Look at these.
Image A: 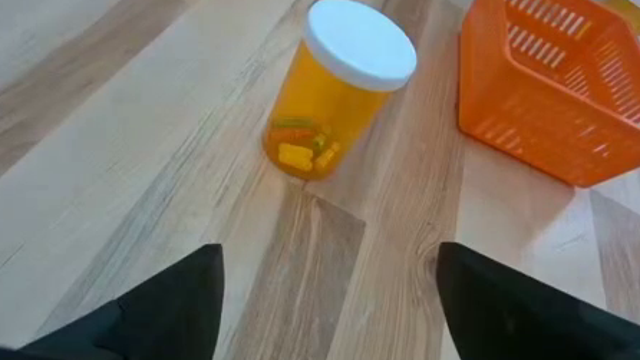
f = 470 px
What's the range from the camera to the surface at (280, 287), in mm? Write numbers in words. One hundred seventy-five millimetres.
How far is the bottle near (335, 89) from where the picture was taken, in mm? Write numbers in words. One hundred seventy-one millimetres.
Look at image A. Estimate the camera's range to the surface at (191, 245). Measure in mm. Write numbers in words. One hundred seventy-one millimetres.
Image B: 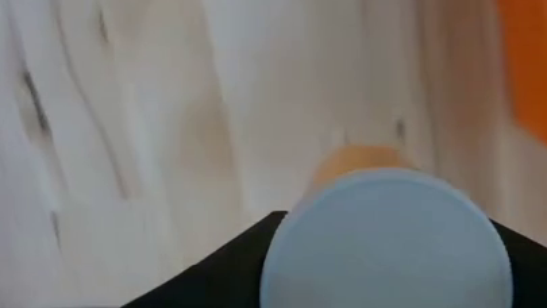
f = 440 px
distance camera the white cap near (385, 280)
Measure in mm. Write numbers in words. Seventy-three millimetres.
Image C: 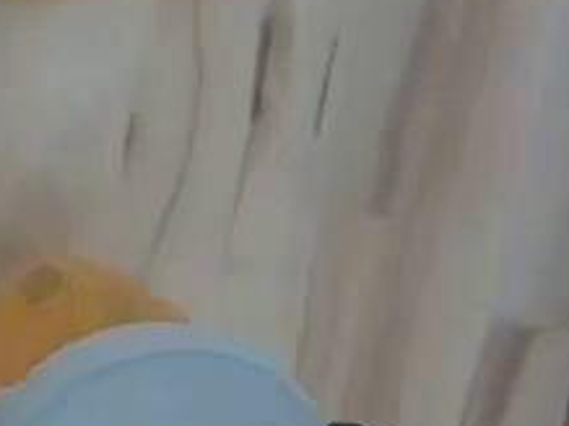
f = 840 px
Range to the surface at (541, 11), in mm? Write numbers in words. Two hundred ninety-six millimetres.
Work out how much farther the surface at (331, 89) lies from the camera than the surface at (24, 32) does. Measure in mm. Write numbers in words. Forty-four millimetres.
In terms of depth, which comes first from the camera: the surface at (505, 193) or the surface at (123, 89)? The surface at (123, 89).
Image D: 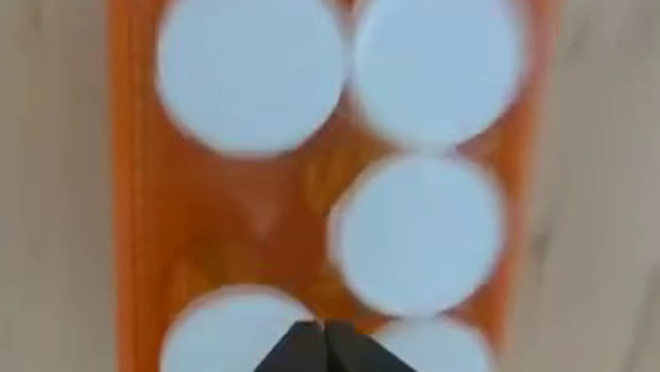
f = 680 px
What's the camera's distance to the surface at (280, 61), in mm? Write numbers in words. One hundred forty-eight millimetres.
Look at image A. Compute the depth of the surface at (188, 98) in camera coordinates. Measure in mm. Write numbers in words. Two hundred fourteen millimetres.
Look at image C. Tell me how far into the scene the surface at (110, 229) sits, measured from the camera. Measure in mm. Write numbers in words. Two hundred thirty-six millimetres.
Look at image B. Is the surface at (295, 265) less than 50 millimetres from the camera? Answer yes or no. No.
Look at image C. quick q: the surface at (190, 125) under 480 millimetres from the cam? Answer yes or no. Yes.
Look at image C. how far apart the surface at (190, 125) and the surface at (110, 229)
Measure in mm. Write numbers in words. Thirty-seven millimetres.
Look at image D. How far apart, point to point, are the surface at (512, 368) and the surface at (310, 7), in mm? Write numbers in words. One hundred eighty-four millimetres.
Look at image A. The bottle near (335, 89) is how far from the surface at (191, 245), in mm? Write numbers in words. Seventy-nine millimetres.
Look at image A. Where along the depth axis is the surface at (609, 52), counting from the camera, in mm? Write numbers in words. Three hundred thirty-nine millimetres.
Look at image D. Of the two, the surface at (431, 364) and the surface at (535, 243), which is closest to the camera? The surface at (431, 364).
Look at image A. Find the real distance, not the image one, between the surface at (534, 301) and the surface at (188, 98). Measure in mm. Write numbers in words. One hundred seventy-eight millimetres.
